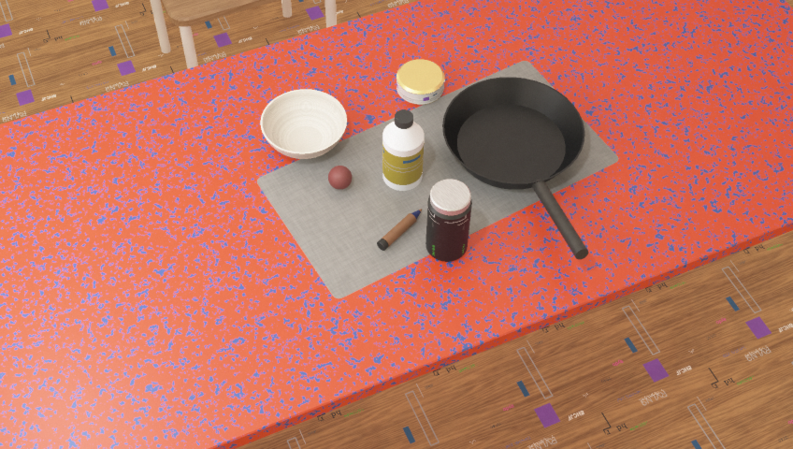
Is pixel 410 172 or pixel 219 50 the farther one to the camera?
pixel 219 50

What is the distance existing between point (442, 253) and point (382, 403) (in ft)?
2.958

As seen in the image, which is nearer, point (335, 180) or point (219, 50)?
point (335, 180)

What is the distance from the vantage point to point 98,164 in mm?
1833

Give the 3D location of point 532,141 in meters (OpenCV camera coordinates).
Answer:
(0.234, -0.142, 1.867)

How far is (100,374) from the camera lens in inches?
62.83

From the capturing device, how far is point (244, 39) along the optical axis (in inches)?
126.65

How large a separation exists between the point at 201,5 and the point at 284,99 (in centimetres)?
87.4

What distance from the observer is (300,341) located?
1632mm

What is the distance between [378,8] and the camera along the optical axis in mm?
3302

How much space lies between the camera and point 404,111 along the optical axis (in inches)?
67.46

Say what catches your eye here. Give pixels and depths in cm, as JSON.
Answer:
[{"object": "jar", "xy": [448, 220], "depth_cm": 162.6}, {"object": "can", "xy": [420, 81], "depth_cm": 190.6}]

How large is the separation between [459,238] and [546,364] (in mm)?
992

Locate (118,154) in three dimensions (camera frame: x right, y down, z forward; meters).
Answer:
(-0.473, -0.118, 1.846)

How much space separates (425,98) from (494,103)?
12.3 cm

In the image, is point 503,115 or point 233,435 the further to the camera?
point 503,115

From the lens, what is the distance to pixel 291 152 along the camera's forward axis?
1787 millimetres

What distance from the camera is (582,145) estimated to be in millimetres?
1809
